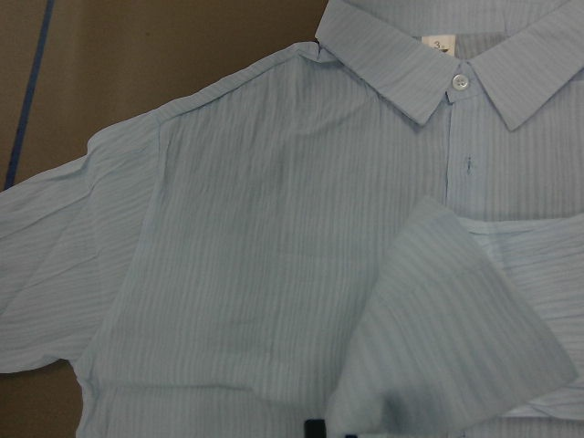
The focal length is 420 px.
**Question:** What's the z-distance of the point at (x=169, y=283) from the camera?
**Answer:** 33.7 cm

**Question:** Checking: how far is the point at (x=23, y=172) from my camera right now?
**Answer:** 39.3 cm

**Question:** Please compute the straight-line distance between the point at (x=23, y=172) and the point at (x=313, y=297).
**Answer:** 29.8 cm

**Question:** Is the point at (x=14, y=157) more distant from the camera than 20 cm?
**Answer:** Yes

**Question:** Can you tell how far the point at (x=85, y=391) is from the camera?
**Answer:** 33.1 cm

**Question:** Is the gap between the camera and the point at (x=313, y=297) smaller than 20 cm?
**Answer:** No

